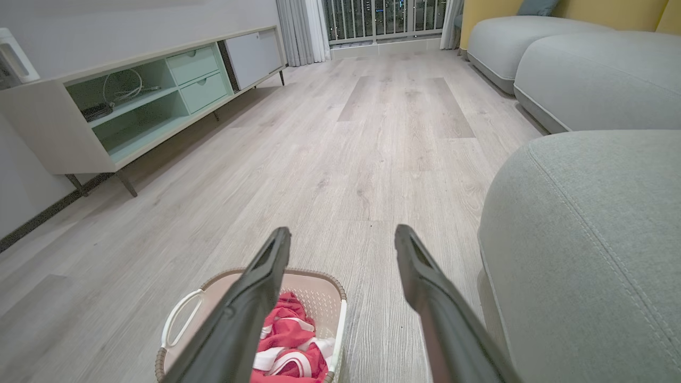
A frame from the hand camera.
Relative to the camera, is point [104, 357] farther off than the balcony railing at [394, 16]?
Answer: no
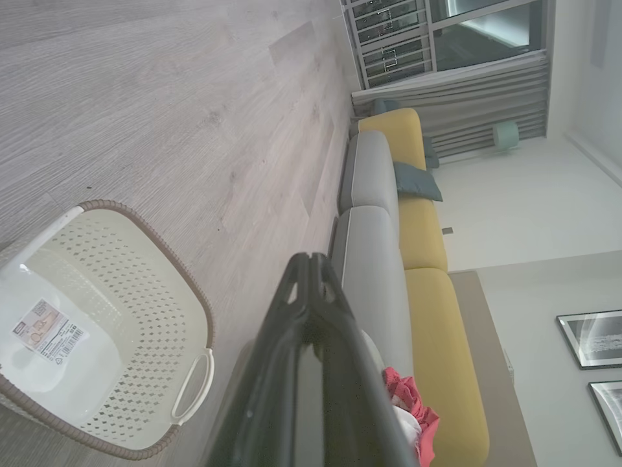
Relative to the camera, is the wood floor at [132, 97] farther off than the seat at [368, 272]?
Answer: no
